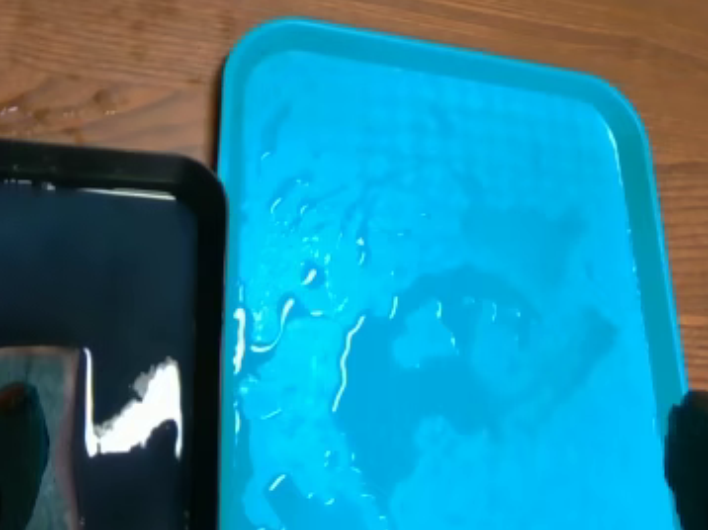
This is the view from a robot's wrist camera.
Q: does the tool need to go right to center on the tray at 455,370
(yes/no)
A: Yes.
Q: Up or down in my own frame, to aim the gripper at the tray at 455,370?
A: Down.
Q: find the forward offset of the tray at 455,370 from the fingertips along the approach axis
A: Approximately 21.2 centimetres.
